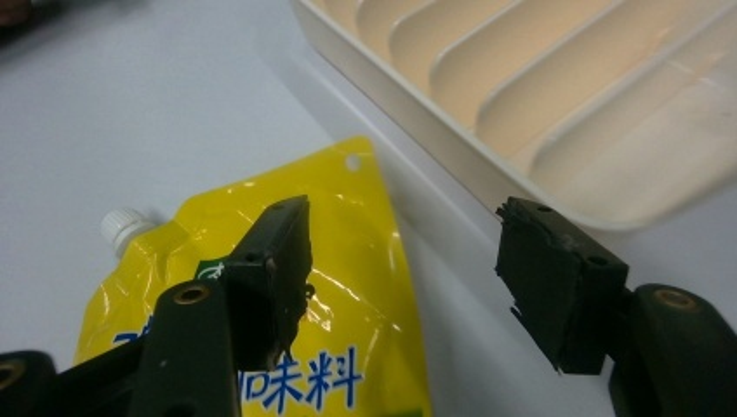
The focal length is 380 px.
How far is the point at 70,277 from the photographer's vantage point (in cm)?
19.3

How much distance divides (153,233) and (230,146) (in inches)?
2.54

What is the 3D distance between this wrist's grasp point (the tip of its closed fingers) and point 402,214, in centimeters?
7.0

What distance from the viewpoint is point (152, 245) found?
17.9 cm

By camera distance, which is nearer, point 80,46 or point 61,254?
point 61,254

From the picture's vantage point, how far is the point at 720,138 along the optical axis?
0.172 m

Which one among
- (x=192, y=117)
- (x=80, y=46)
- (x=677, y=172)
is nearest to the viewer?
(x=677, y=172)

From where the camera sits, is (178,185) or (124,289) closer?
(124,289)

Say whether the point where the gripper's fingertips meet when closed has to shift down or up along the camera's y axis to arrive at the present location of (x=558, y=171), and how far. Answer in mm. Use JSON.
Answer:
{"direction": "up", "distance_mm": 23}

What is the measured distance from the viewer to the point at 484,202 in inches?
6.70

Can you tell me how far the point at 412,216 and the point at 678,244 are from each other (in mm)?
111

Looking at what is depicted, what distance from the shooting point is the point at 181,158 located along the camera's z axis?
0.220 m

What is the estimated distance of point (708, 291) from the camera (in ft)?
0.478

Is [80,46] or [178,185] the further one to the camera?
[80,46]

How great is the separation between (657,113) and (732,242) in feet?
0.220

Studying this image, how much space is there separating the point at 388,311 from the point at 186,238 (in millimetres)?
105

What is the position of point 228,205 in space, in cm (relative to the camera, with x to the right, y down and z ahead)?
(-7.0, -0.1, 19.1)

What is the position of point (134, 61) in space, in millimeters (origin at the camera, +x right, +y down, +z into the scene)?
(-169, -106, 271)

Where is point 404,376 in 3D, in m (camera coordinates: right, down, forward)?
(0.013, 0.059, 0.133)

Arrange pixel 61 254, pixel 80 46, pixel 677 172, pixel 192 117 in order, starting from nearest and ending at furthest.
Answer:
pixel 677 172 → pixel 61 254 → pixel 192 117 → pixel 80 46

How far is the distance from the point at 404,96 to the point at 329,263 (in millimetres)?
76

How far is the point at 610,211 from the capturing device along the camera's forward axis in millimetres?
161

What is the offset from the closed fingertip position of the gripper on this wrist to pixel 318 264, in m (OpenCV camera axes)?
(-0.029, 0.017, 0.044)

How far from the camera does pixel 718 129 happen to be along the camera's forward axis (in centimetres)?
17.4

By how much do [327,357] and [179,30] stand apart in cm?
26.8

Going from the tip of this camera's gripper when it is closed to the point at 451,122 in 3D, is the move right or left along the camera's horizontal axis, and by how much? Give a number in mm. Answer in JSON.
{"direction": "right", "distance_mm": 21}

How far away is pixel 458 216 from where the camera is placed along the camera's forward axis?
0.176 meters
